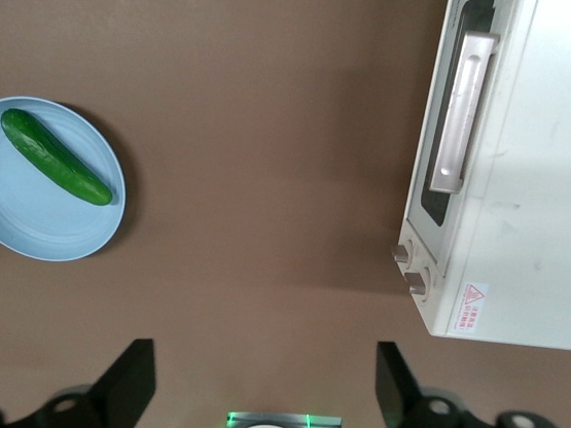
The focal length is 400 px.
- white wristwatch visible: No
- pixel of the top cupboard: Can't see any top cupboard
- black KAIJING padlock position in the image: Not in the image
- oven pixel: (549,166)
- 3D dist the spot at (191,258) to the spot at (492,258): 40.5 cm
